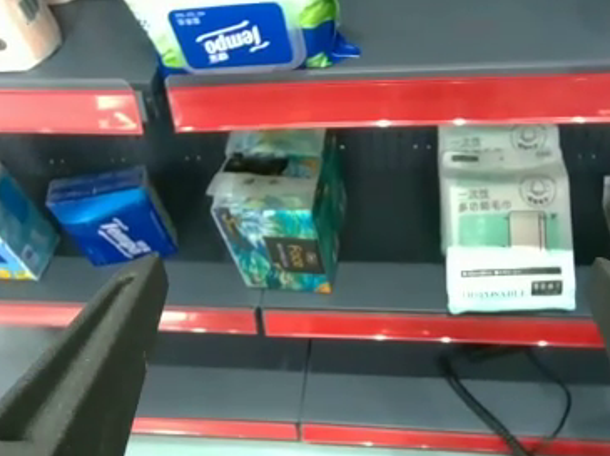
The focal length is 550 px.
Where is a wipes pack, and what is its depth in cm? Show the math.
Location: (503, 181)
Edge pixels: (443, 220), (568, 215)
Apparent size = √((568 − 443)² + (220 − 215)²) = 125 px
True size ≈ 17.0 cm
Depth = focal length × true size / apparent size = 550 × 17.0 / 125 = 74.8 cm
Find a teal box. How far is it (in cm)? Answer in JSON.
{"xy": [278, 212], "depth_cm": 66.3}
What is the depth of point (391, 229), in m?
0.866
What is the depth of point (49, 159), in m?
0.929
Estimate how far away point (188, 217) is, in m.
0.897
